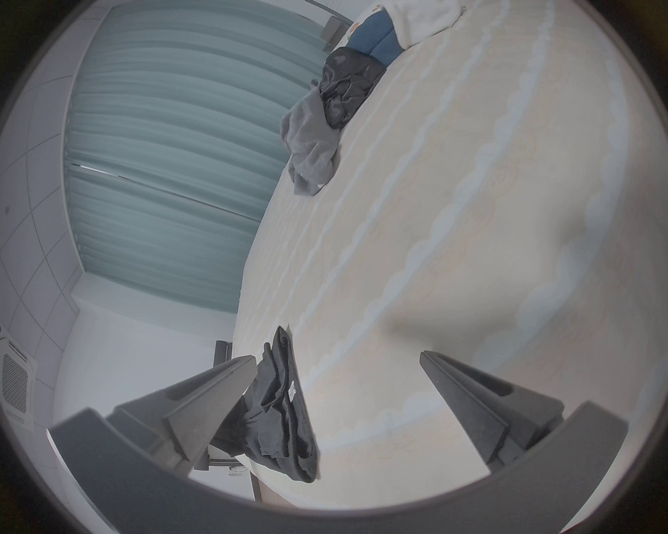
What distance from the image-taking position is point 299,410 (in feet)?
0.620

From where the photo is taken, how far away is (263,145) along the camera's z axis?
1.194 meters

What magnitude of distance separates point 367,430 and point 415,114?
0.300 metres

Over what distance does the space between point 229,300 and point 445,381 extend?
2.723 m

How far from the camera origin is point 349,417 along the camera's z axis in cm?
12.8

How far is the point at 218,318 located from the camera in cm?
229.4

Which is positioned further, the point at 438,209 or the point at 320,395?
the point at 320,395

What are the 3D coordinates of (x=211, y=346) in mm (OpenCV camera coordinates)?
(-1765, 1125, 2153)

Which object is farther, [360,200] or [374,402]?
[360,200]

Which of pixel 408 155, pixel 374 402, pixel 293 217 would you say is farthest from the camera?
pixel 293 217

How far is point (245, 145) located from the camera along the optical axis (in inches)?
45.24

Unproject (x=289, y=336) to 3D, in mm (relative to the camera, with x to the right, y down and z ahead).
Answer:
(-72, 111, 277)

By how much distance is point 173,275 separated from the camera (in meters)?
1.759

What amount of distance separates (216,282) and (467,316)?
2473mm

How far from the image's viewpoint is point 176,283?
1.852 metres

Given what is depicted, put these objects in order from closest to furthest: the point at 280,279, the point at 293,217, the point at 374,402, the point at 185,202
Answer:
the point at 374,402, the point at 280,279, the point at 293,217, the point at 185,202

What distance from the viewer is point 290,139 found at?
298 millimetres

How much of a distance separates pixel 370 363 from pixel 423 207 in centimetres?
12.7

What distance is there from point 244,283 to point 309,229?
1056mm

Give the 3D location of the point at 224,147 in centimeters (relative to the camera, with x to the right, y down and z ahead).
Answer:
(-85.1, -93.2, 111.1)

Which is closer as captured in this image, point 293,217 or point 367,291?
point 367,291

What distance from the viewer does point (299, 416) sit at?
186 mm

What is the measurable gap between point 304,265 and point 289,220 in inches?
8.98
